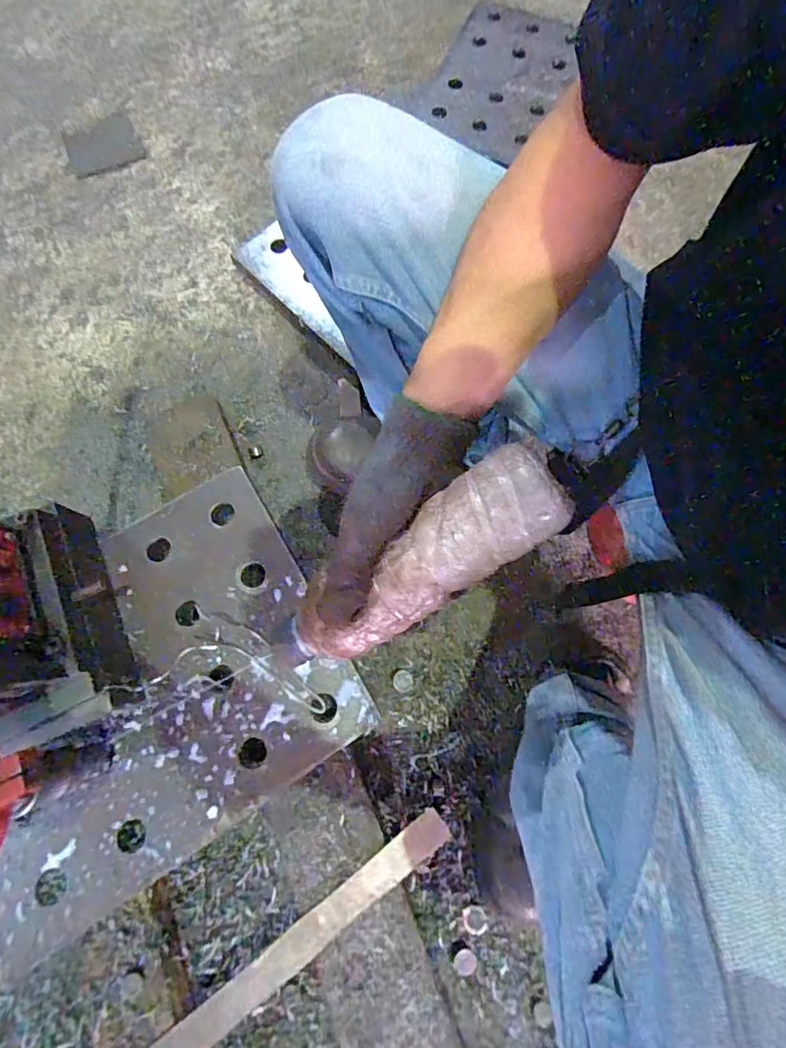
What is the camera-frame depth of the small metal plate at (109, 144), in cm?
90.2
